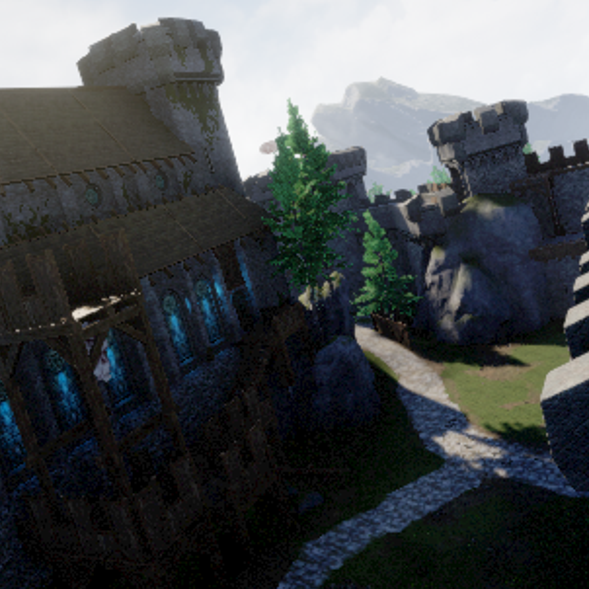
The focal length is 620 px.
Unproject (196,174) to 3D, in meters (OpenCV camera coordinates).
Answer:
(-6.74, -8.19, 41.49)

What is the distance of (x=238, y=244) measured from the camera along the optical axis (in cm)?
3865

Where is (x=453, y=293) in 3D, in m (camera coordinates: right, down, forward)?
(12.90, -0.22, 52.36)

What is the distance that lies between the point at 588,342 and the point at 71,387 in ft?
67.0

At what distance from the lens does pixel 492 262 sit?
5134 centimetres

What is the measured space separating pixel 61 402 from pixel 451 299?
115 ft

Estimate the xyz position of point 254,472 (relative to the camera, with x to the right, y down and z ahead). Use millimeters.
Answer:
(-1679, 7102, 25360)

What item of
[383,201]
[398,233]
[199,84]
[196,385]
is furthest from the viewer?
[383,201]

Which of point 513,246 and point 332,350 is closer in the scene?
point 332,350

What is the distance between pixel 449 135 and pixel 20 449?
42.0 m

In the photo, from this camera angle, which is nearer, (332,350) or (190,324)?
(190,324)

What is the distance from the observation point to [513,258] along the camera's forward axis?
5067 centimetres

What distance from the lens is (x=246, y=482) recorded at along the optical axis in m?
24.7

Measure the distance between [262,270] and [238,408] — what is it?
13445mm

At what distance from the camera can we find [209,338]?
35.6 metres

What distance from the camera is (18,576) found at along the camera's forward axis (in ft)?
73.1

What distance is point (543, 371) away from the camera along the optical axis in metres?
42.0

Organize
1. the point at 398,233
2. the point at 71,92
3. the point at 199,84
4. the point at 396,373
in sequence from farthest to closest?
1. the point at 398,233
2. the point at 396,373
3. the point at 199,84
4. the point at 71,92

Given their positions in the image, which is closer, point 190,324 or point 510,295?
point 190,324

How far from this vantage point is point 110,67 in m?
40.7

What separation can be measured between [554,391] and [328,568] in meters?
15.7

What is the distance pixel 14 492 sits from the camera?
23.5 m

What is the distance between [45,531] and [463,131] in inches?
1735
